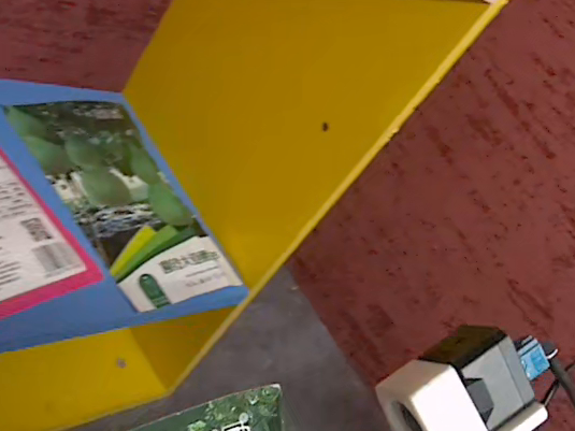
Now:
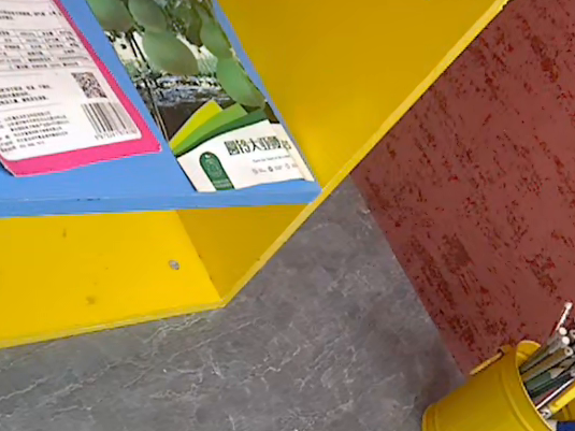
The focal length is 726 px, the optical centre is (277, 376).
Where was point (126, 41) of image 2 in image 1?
[66, 182]
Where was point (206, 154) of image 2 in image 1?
[144, 276]
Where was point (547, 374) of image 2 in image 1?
out of view
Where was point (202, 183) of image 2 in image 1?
[142, 303]
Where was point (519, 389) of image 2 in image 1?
out of view
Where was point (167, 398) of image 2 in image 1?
out of view
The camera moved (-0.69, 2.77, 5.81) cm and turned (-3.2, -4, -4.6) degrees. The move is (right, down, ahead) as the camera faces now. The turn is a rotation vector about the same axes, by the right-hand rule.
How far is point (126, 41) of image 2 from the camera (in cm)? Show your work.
Same point in image 1: (66, 182)
Lens distortion: small, but non-square pixels can throw off triangulation
Depth by eye ≈ 44.1 cm
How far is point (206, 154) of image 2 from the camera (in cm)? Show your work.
Same point in image 1: (144, 276)
Lens distortion: small, but non-square pixels can throw off triangulation
Depth by eye ≈ 44.0 cm
